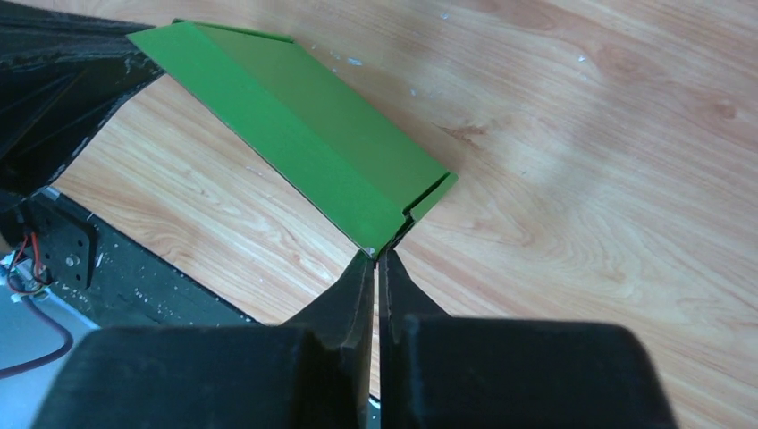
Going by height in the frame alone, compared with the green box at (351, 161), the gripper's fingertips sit lower.
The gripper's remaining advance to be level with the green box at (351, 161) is 1.1 in.
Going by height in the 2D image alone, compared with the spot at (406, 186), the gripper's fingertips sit lower.
